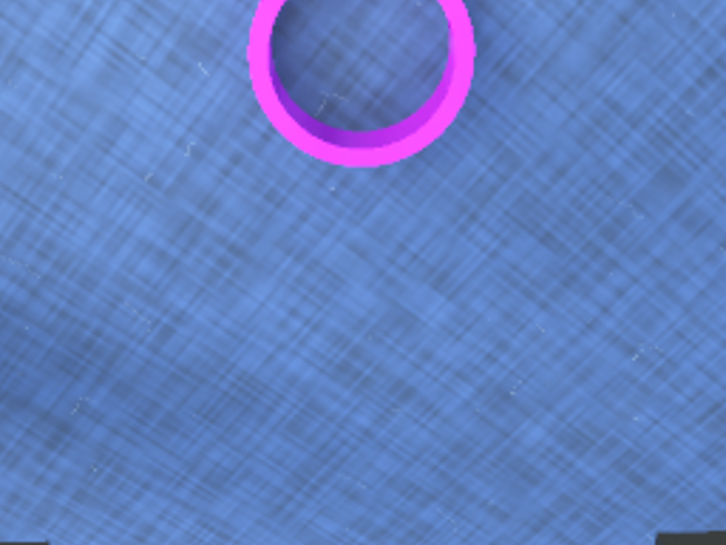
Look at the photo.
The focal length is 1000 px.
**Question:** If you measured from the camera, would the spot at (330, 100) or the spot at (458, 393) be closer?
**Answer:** the spot at (330, 100)

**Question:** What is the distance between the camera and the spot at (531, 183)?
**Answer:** 458 mm

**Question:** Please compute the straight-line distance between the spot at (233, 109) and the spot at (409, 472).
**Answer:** 213 mm

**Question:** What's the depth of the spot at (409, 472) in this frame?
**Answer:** 527 mm

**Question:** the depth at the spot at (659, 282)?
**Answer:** 481 mm

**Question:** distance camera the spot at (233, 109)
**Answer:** 440 mm

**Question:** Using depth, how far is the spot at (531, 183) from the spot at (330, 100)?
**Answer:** 99 mm

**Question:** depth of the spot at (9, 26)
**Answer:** 423 mm

